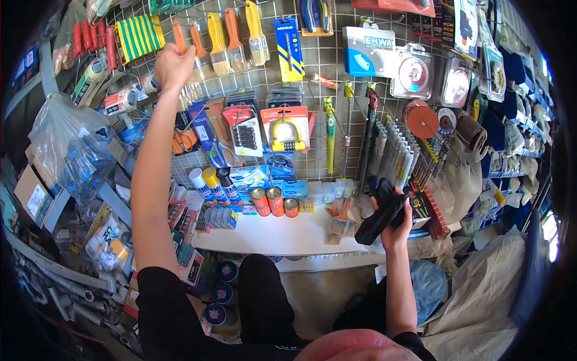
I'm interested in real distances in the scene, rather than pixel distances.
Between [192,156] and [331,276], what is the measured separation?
927 mm

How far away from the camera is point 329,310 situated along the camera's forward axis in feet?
2.36

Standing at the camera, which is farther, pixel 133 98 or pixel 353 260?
pixel 353 260

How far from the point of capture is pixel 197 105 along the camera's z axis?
1.776 feet

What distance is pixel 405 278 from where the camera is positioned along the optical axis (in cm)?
32.5

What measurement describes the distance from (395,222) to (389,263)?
0.359ft

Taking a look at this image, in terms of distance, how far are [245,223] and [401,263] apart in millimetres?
600

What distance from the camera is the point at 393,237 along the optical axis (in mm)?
378

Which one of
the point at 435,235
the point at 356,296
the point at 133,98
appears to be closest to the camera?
the point at 133,98

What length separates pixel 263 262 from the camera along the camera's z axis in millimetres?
514

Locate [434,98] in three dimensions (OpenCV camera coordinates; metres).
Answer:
(0.498, -0.251, 0.421)

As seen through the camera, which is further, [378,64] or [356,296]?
[356,296]

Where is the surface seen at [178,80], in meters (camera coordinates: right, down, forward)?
(-0.206, -0.185, 0.289)

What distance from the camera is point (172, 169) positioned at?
2.650 ft

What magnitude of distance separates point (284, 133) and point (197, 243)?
1.917 ft

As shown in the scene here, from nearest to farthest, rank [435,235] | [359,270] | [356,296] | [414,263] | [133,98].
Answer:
[133,98], [435,235], [414,263], [356,296], [359,270]

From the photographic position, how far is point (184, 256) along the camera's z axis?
0.59 metres

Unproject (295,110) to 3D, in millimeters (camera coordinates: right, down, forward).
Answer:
(29, -149, 418)

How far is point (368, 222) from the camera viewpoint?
45.7 centimetres

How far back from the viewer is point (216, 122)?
54.4 centimetres

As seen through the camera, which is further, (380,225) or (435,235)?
(435,235)

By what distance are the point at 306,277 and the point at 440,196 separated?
78.1 cm

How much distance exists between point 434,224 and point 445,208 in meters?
0.08
